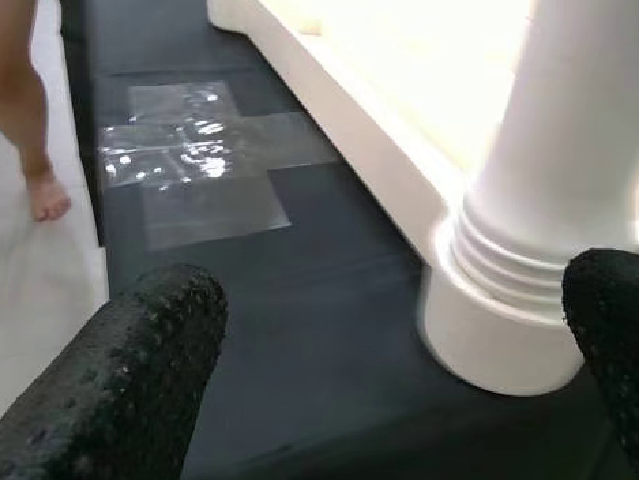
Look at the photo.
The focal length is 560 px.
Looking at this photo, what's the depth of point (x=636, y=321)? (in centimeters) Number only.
7.8
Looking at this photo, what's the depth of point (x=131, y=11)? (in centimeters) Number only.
43.9
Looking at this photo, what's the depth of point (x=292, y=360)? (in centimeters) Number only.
18.0
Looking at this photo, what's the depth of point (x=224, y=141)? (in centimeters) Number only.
29.1
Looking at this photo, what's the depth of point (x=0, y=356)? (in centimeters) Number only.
101.5
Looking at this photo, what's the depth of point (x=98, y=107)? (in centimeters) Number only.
31.6
